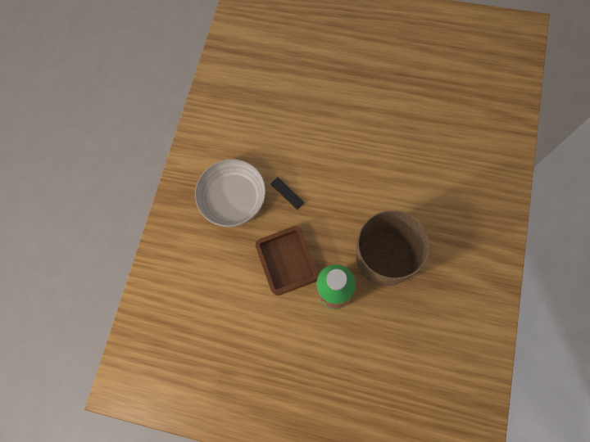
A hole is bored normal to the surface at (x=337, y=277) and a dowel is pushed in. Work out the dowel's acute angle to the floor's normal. 0 degrees
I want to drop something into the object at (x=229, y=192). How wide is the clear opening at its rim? 13cm
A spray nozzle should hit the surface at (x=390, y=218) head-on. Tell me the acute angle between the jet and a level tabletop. 1 degree
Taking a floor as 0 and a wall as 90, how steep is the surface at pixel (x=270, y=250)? 0 degrees
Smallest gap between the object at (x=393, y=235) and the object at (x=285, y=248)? 7cm
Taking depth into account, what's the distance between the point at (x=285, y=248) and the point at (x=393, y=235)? 20cm
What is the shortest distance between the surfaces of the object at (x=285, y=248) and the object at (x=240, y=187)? 4cm
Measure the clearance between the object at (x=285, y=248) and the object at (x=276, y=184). 4cm
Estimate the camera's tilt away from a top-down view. 17 degrees
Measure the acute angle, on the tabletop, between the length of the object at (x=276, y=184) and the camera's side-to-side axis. 46 degrees
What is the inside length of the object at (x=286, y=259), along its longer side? 9cm
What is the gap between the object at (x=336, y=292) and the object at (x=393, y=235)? 2cm
